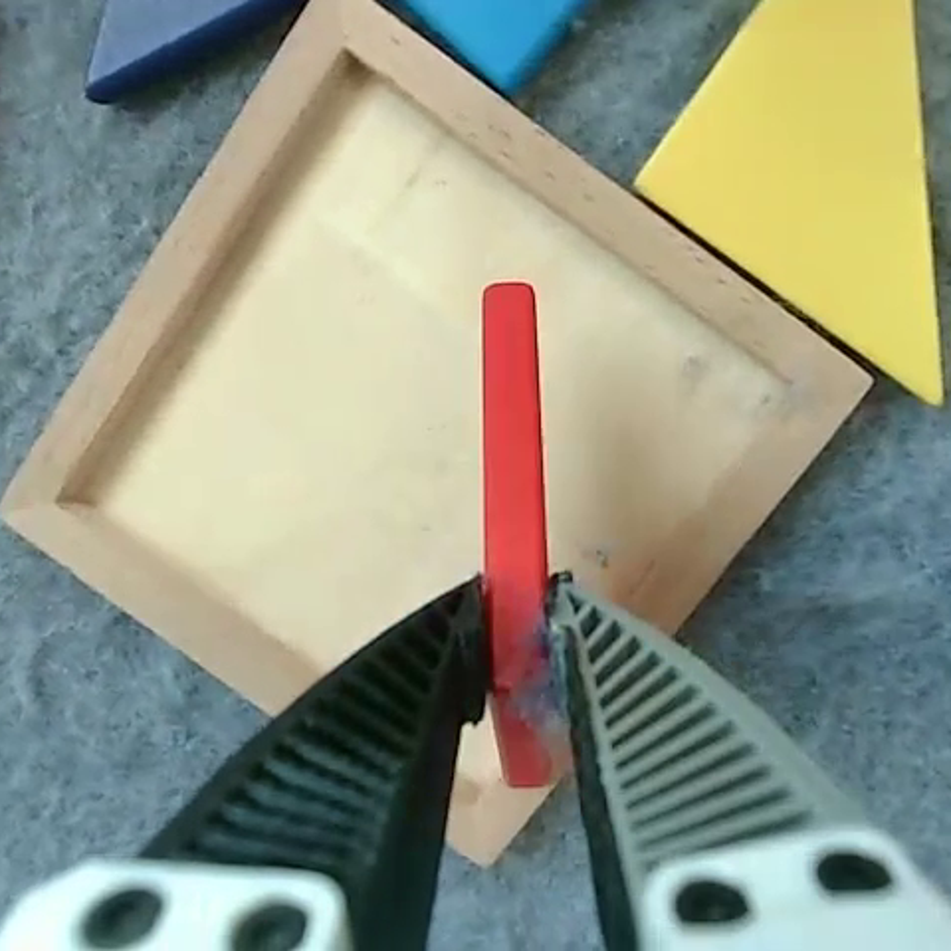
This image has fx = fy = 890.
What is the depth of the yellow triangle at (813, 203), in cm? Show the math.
Physical size ≈ 4.3 cm
Edge pixels: (673, 215), (927, 195)
Apparent size = √((927 - 673)² + (215 - 195)²) = 255 px
Distance from the camera = focal length × physical size / apparent size = 890 × 4.3 / 255 = 15.0 cm
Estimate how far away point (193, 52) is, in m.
0.16
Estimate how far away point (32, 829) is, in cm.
19.5
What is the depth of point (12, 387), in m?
0.18
